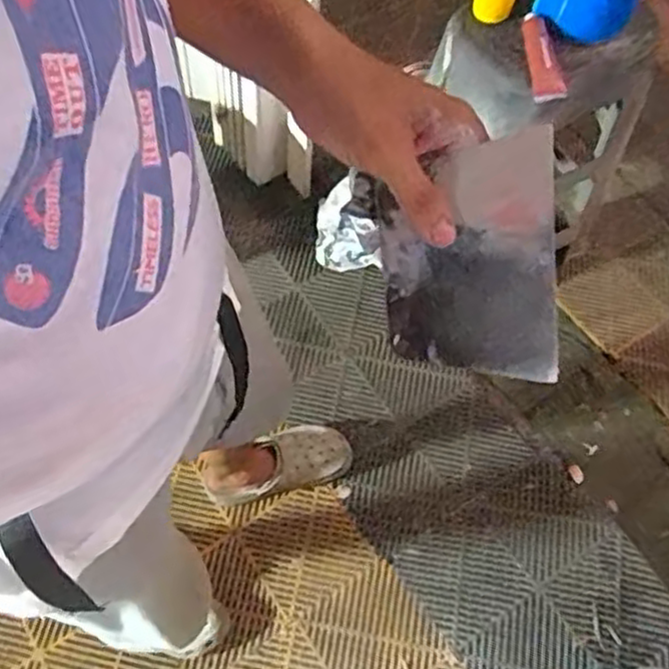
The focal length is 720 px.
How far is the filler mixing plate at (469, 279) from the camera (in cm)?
42.8
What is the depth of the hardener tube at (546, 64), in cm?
115.5
